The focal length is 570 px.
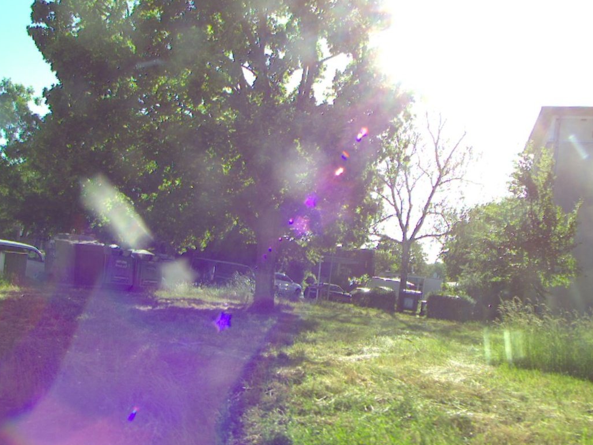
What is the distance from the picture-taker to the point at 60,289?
16717mm

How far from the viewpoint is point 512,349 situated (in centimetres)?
1086

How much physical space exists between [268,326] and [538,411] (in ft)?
22.6

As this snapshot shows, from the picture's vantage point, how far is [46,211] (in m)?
33.0

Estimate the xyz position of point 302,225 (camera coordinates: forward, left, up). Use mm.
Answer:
(17196, -142, -113)

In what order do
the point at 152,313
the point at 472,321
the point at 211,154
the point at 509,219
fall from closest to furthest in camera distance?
1. the point at 211,154
2. the point at 152,313
3. the point at 509,219
4. the point at 472,321

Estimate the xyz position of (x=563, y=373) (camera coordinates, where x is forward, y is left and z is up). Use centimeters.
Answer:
(1006, -457, -253)

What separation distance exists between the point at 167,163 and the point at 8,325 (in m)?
7.76

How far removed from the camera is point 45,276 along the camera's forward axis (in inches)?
718

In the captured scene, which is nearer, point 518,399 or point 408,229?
point 518,399

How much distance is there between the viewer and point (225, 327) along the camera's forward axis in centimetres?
1135

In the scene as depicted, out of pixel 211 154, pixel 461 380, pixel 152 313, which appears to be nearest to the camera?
pixel 461 380

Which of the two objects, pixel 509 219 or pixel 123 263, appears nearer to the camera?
pixel 123 263

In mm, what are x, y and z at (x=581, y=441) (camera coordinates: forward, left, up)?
(5272, -2583, -1927)

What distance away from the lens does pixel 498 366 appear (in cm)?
1058

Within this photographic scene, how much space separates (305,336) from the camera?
1181 centimetres

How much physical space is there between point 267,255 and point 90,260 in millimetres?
6703

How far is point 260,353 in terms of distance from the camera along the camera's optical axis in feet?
26.7

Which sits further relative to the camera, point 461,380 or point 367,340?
point 367,340

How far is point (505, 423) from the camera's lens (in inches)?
224

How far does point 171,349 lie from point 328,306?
21943mm

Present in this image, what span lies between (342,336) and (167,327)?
4.07 meters

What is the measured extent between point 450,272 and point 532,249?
30784 mm
